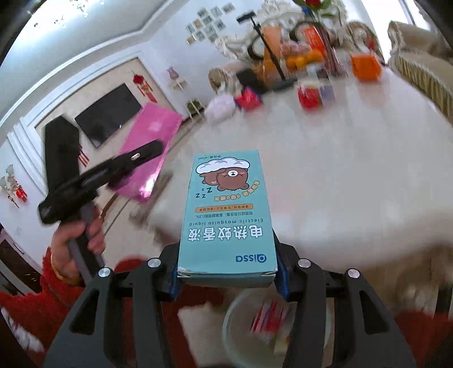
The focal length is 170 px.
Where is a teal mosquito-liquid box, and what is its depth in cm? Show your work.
Position in the image: (228, 215)
Edges: (184, 213), (269, 212)
Apparent span = sqrt((269 - 184)^2 + (213 - 212)^2) = 85 px
Physical span: about 4.6 cm
Distance from the camera = focal length * physical span / apparent span = 170 * 4.6 / 85 = 9.2 cm
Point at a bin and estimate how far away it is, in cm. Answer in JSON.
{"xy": [235, 334], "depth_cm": 31.9}
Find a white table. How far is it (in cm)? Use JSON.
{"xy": [339, 175], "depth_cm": 18.1}
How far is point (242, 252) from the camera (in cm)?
7.6
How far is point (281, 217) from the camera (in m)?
0.187
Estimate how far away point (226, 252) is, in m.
0.077
